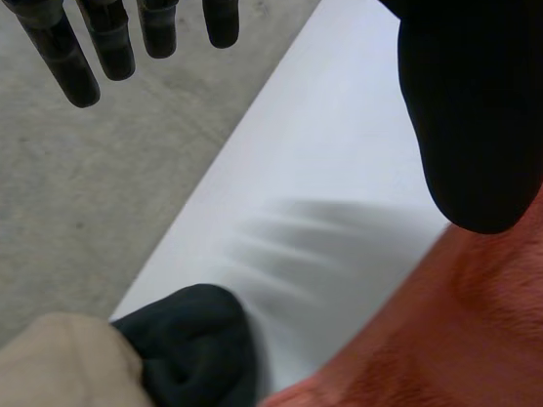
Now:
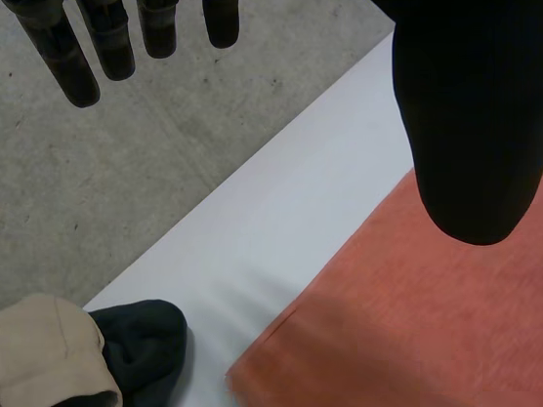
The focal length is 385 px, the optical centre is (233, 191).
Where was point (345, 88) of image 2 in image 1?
out of view
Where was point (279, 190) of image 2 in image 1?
[306, 117]
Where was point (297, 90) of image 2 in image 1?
[287, 8]
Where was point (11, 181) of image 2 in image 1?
out of view
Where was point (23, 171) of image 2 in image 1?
[0, 177]
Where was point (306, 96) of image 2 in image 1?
[299, 13]
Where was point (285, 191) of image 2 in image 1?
[314, 115]
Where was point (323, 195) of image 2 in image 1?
[370, 101]
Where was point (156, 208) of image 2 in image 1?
[164, 182]
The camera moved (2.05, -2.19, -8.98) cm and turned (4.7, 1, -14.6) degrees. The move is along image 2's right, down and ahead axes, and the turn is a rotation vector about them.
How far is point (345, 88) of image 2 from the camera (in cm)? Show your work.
Same point in image 1: out of view, so can't triangulate
Estimated depth ≈ 67.5 cm
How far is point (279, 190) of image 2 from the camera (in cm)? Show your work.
Same point in image 1: (306, 117)
Lens distortion: small
Without the rotation = (306, 117) rotated by (-4.7, -1, 14.6) degrees = (311, 169)
Disparity in x = 311 - 279 = 32 px
Pixels from centre = 311 - 233 = 78 px
Depth = (focal length * move right - pixels from centre * move ahead) / disparity = (385 * 2.05 - 78 * (-8.98)) / 32 = (789.25 - (-700.44)) / 32 = 1489.69 / 32 = 46.6 cm
